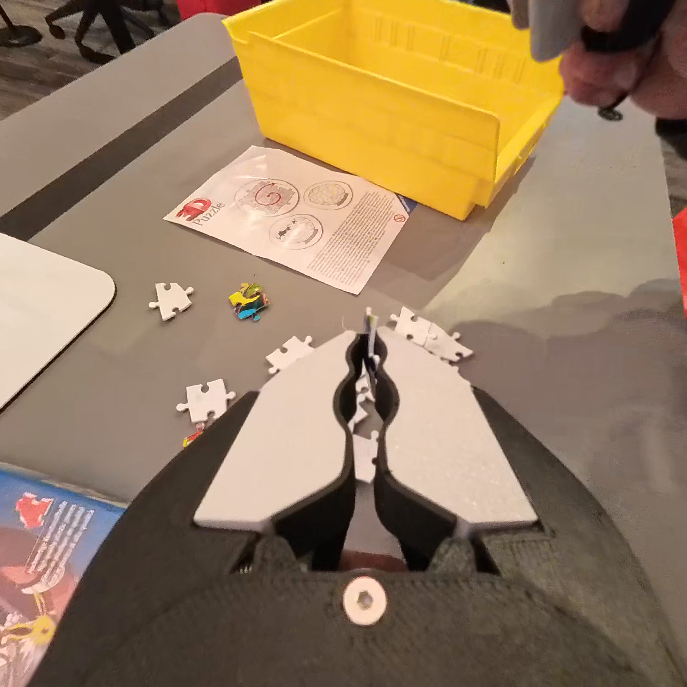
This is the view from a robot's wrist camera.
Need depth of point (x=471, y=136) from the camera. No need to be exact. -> 28 centimeters
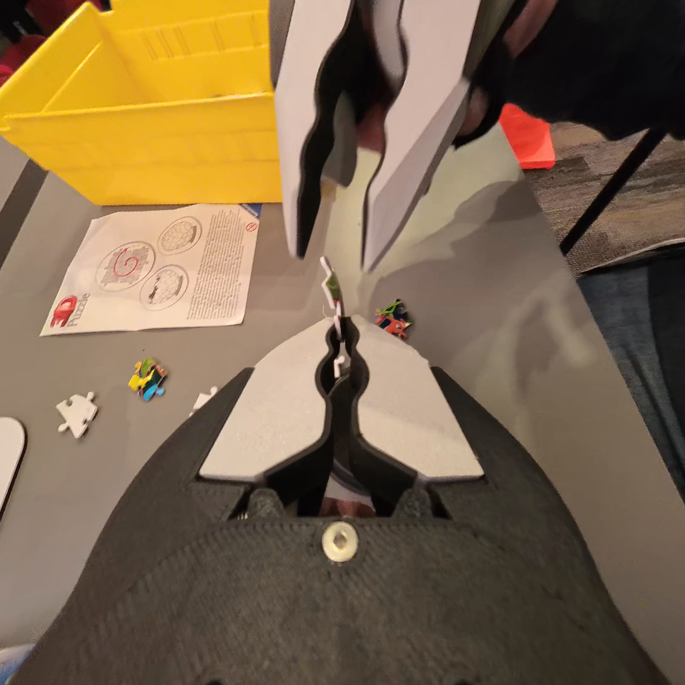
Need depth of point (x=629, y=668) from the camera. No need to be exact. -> 4 centimeters
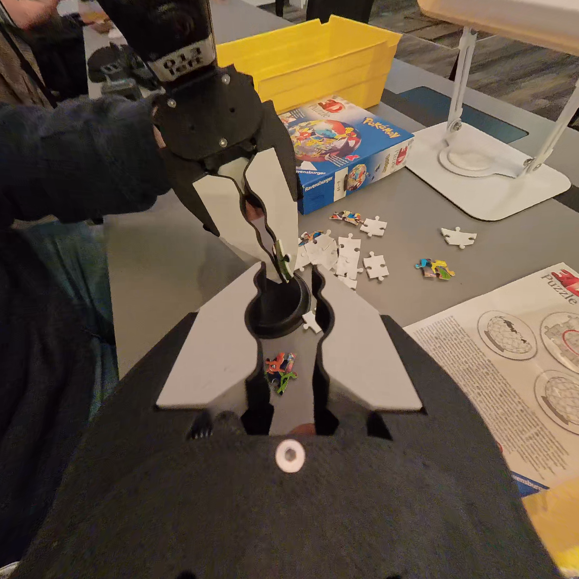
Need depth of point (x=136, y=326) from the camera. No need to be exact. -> 27 centimeters
